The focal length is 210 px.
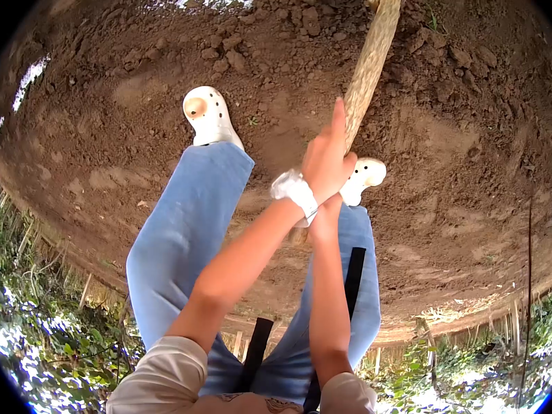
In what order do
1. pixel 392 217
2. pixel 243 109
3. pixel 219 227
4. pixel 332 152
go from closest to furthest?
pixel 332 152, pixel 219 227, pixel 243 109, pixel 392 217

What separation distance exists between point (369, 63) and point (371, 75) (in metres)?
0.017

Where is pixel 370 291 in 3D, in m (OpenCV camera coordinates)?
(0.201, 0.182, 0.399)

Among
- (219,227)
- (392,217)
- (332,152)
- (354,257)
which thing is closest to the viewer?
(332,152)

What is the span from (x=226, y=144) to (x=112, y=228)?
1.506m

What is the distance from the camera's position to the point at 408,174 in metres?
0.566

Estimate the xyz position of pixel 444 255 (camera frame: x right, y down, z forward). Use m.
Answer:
(0.944, 0.273, 0.893)

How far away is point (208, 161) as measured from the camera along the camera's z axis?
1.378 ft

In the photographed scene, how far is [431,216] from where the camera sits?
70.1 cm

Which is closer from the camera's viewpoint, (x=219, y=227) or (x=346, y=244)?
(x=219, y=227)

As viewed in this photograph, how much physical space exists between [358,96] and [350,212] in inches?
13.28

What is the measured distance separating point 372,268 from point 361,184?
0.218 m

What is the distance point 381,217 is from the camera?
29.24 inches

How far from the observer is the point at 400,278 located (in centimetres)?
113.5

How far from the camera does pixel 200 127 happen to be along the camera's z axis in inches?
18.96

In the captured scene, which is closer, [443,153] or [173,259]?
[173,259]

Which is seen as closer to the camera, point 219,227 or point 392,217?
point 219,227

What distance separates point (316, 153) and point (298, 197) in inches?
2.51

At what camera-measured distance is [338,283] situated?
0.990 ft

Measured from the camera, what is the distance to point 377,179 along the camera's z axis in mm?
507

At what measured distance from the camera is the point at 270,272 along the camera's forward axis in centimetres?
125.5

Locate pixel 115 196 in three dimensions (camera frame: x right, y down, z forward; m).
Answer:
(-0.897, -0.060, 0.938)

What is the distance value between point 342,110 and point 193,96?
367 mm
